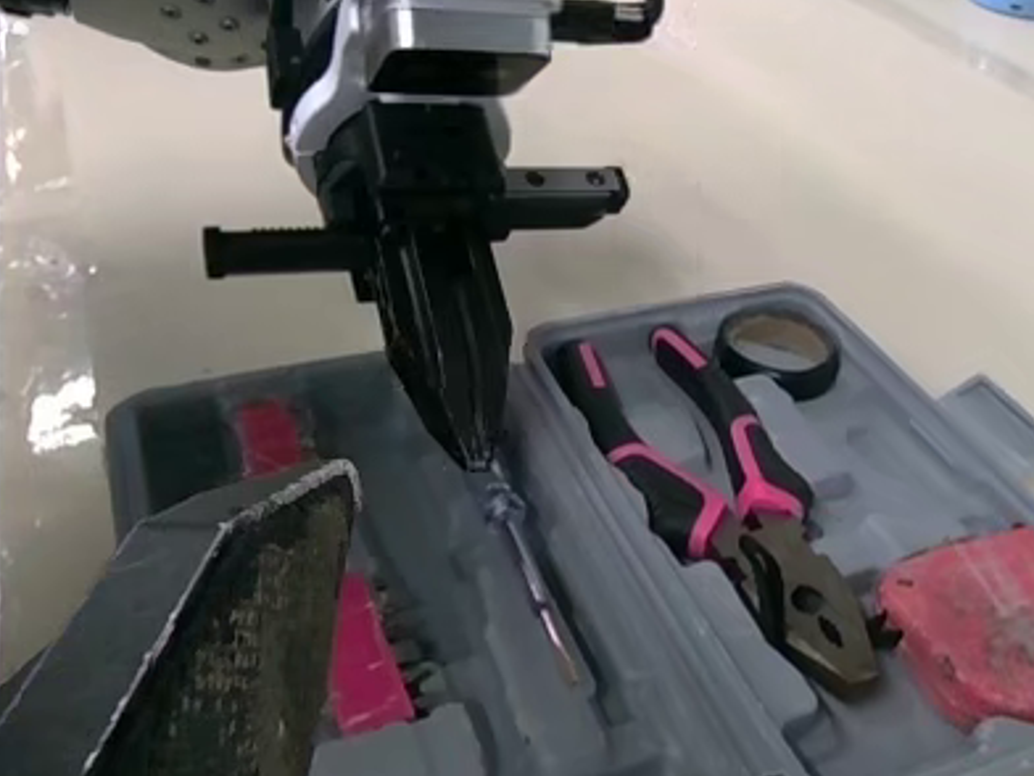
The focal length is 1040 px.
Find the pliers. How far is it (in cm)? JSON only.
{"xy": [803, 603], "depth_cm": 27.4}
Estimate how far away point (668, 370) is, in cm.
35.2
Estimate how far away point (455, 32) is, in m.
0.242
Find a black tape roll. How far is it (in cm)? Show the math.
Pixel: (779, 344)
Edges: (720, 325), (838, 372)
Apparent span = sqrt((838 - 720)^2 + (372 - 325)^2) = 127 px
Real span: about 4.3 cm
Distance from the camera = focal length * real span / apparent span = 1040 * 4.3 / 127 = 35.2 cm
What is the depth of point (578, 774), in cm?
23.3
